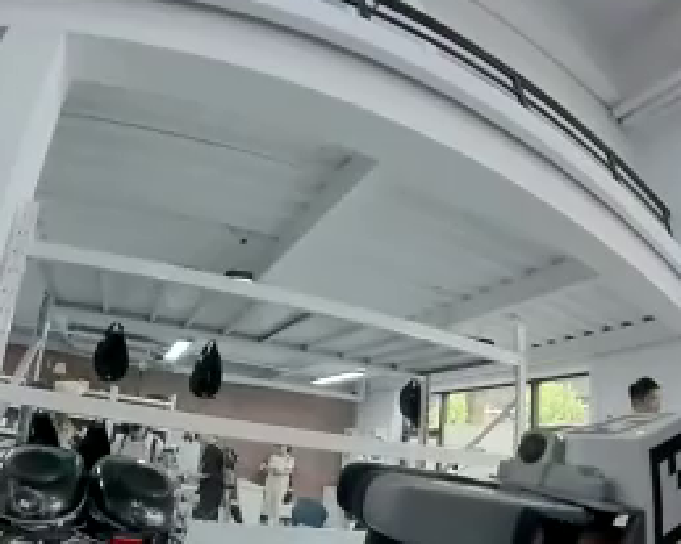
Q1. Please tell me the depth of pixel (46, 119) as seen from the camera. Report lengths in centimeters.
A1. around 106.1cm

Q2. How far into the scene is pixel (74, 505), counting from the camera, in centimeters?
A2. around 79.4cm

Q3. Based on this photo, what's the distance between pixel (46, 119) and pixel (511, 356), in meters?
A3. around 1.996m

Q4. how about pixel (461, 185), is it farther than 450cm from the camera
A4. no

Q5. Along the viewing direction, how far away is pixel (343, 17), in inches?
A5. around 65.3in

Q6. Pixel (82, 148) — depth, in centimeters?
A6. around 194.6cm

